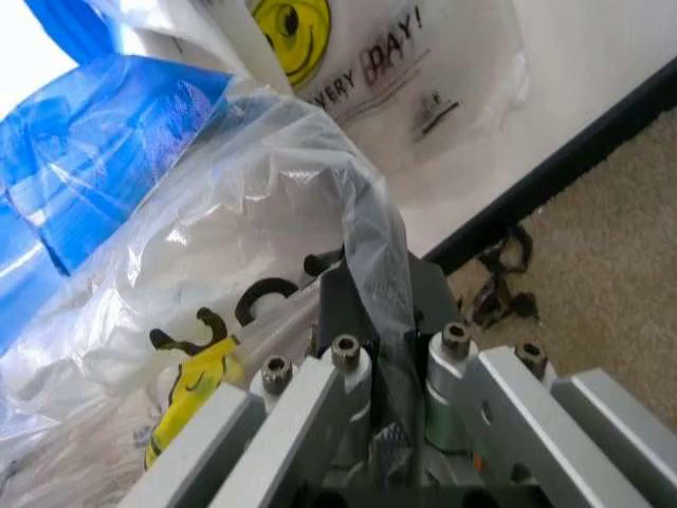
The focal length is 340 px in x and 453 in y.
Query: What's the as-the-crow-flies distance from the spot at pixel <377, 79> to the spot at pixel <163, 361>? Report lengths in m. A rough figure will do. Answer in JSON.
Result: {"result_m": 0.25}
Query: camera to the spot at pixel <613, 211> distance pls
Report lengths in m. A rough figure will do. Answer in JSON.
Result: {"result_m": 0.40}
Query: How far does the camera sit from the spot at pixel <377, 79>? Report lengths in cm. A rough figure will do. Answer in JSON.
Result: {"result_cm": 31}
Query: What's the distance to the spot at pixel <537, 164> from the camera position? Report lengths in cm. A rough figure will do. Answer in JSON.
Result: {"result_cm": 43}
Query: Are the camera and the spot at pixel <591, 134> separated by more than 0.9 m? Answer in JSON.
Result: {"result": false}
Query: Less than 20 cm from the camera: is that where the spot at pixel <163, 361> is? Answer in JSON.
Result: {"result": true}
